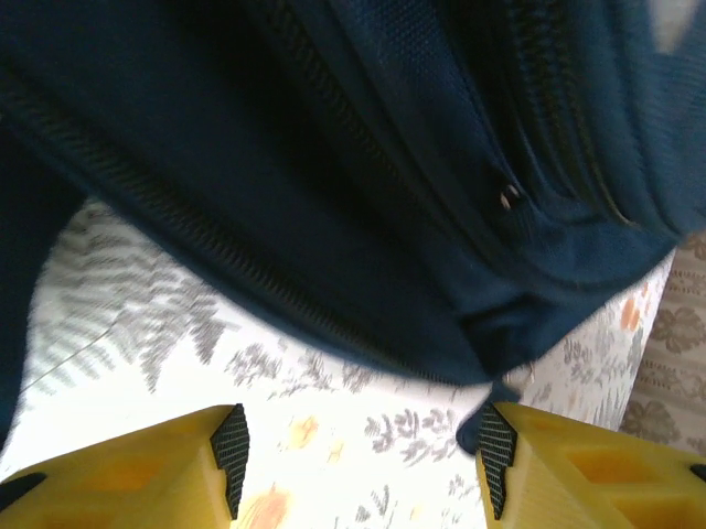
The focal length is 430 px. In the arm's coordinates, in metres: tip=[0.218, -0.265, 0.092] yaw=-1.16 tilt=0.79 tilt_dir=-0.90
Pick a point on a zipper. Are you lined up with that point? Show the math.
Zipper: at (111, 171)
Where the gripper would land if it went straight down: (210, 326)
Error right in the picture ~ -0.033 m
Error up in the picture ~ 0.054 m
Picture right, in the arm's axes = (cos(yaw), sin(yaw)) = (cos(-1.16), sin(-1.16)) = (0.399, -0.917)
Picture up, in the arm's axes = (-sin(yaw), cos(yaw)) = (0.917, 0.399)
Move = error right * picture right + error up * picture up = -0.033 * (0.399, -0.917) + 0.054 * (0.917, 0.399) = (0.036, 0.052) m
Target = tip + move = (0.218, -0.265) + (0.036, 0.052) = (0.254, -0.213) m
Length of the move = sqrt(0.036**2 + 0.052**2) = 0.063 m
Lined up (within 0.02 m)? 0.063 >= 0.02, so no
